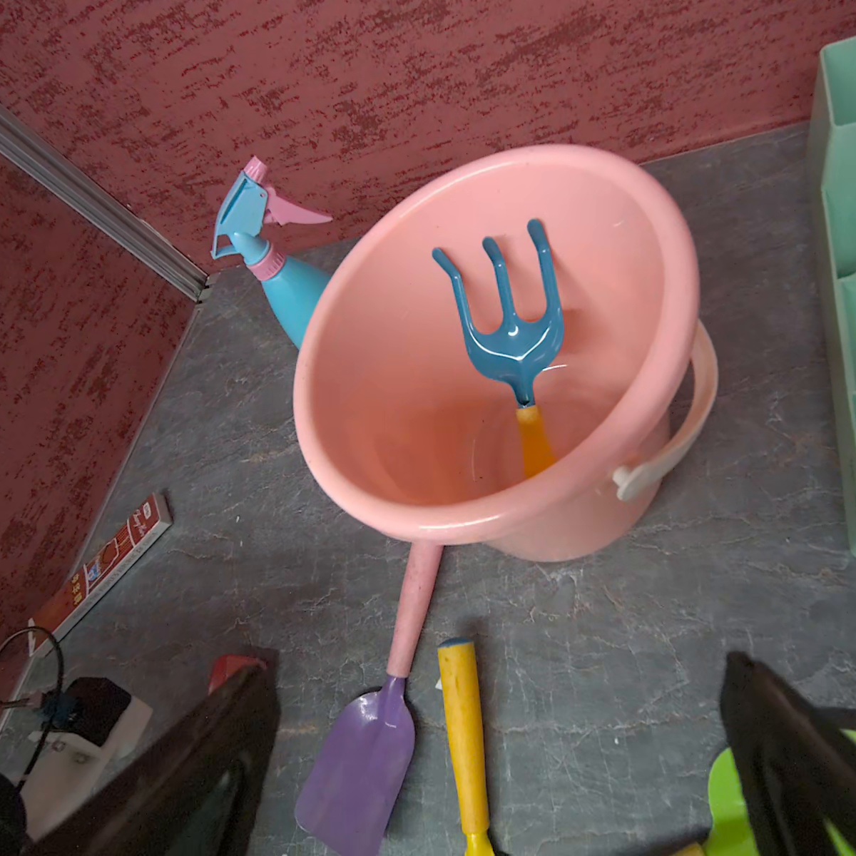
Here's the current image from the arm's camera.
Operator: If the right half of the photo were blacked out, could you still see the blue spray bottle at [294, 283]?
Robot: yes
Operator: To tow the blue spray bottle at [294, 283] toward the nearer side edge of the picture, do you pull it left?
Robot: yes
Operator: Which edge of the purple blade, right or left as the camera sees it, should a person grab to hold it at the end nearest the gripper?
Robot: right
